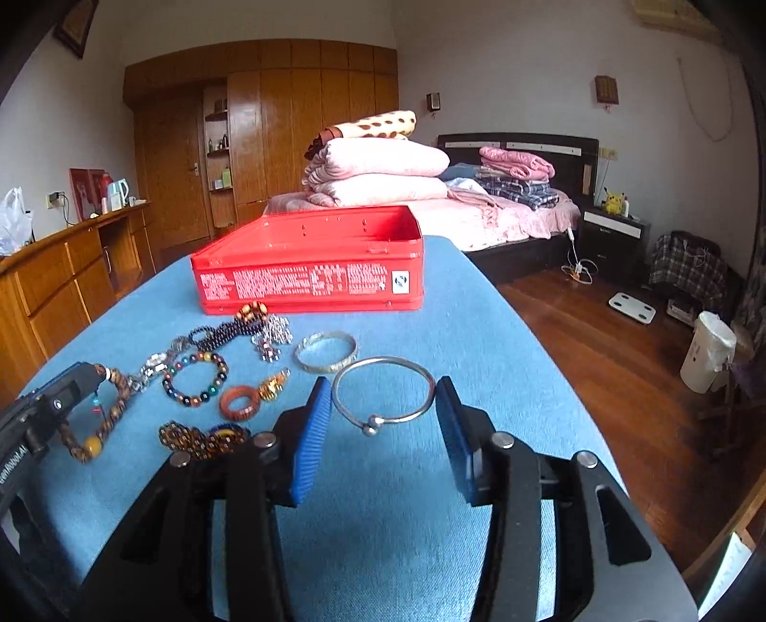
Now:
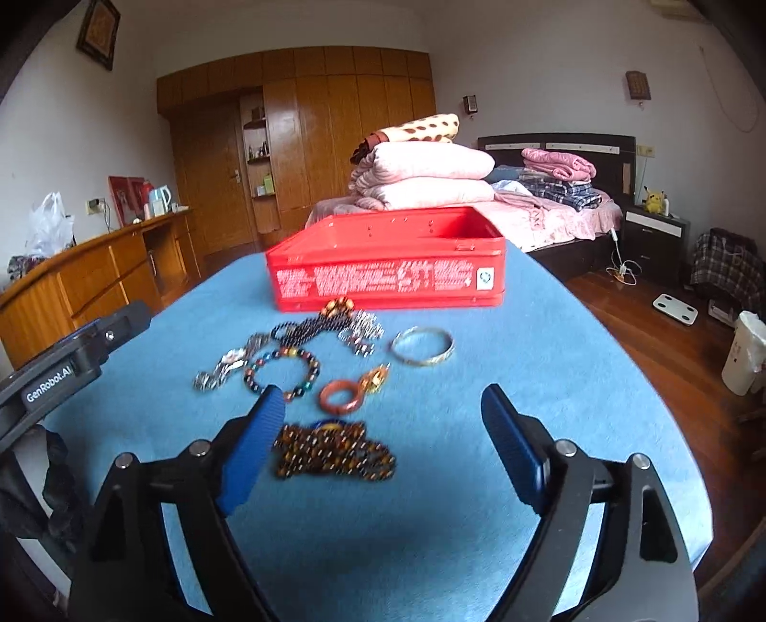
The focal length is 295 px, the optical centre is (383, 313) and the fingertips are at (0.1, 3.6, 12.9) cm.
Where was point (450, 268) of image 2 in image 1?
[364, 271]
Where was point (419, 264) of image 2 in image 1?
[331, 268]
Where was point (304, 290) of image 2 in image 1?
[225, 293]
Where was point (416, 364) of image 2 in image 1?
[315, 371]
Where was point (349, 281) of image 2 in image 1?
[265, 284]
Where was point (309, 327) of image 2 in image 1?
[224, 330]
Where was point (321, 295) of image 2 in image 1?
[241, 298]
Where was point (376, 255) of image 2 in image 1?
[290, 259]
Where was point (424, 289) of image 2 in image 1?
[338, 292]
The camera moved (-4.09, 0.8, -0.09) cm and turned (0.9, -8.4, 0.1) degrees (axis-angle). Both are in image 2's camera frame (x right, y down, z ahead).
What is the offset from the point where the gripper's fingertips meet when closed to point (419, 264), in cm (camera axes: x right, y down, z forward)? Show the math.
In image 1: (331, 268)
Lens distortion: small
With the camera's turn undone = (331, 268) rotated by (-0.9, 8.4, -0.1) degrees = (375, 273)
Shift in x = 375 - 419 = -44 px
Pixels from centre = 375 - 383 = -8 px
Depth = (focal length × move right - pixels from centre × move ahead) / shift = (295 × (-4.09) - (-8) × (-0.09)) / (-44) = (-1206.55 - 0.72) / (-44) = -1207.27 / (-44) = 27.4 cm
Right of the camera = (x - centre x) × depth / focal length = (419 - 383) × 27.4 / 295 = 3.3 cm
Down from the camera = (y - centre y) × depth / focal length = (264 - 313) × 27.4 / 295 = -4.6 cm
Offset = (right, down, depth) - fingertips = (3.3, -4.6, 27.4) - (0.1, 3.6, 12.9) = (3.2, -8.2, 14.5) cm
If I closed now, would that point be between the fingertips? no
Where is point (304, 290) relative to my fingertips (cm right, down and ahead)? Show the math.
In image 1: (225, 293)
Lens distortion: too large to triangulate
Depth ≈ 29.6 cm
Right of the camera ≈ -8.2 cm
Down from the camera ≈ -2.4 cm
Offset = (right, down, depth) - fingertips = (-8.2, -2.4, 29.6) - (0.1, 3.6, 12.9) = (-8.3, -6.0, 16.7) cm
If I closed now, would that point be between the fingertips? no
